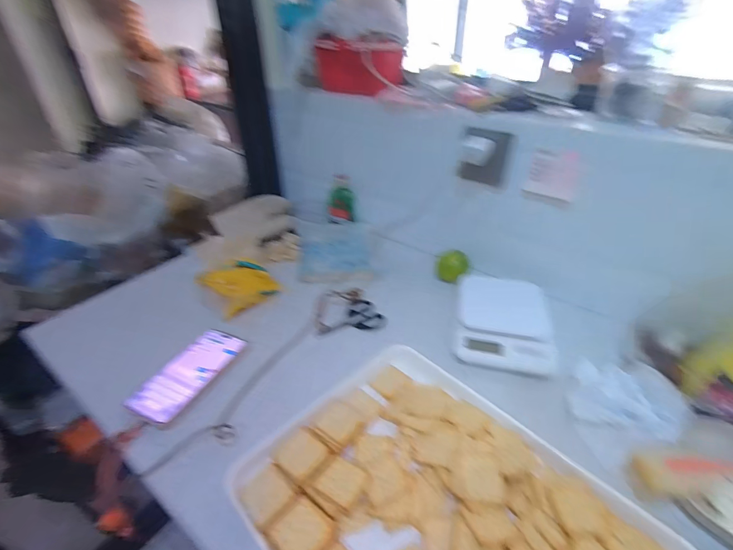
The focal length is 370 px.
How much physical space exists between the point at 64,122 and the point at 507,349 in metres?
1.925

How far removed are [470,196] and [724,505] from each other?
20.93 inches

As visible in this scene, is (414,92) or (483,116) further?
(414,92)

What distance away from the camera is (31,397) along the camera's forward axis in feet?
2.948

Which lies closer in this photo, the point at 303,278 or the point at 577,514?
the point at 577,514

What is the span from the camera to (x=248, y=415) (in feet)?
1.629

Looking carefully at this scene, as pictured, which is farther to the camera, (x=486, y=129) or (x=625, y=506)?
(x=486, y=129)

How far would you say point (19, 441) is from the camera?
3.060 feet

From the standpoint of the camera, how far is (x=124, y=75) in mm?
1771

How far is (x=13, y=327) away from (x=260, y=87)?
0.783 metres

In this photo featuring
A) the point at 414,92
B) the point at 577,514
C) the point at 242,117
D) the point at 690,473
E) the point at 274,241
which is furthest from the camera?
the point at 242,117

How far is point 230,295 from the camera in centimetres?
62.3

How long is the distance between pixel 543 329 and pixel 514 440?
205 millimetres

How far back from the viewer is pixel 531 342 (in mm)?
558

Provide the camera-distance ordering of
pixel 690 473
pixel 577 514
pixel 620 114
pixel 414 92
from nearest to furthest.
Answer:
1. pixel 577 514
2. pixel 690 473
3. pixel 620 114
4. pixel 414 92

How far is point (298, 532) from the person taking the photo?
1.165 ft

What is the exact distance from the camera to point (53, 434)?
990mm

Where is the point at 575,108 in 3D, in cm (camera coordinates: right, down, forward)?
(33.7, -26.8, 59.2)

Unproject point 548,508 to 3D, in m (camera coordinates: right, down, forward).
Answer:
(0.185, 0.237, 0.373)

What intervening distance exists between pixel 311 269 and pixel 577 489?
0.514 m

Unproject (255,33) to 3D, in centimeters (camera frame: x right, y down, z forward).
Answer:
(-23.5, -51.0, 77.7)

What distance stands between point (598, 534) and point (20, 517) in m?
1.656

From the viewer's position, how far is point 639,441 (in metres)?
0.439
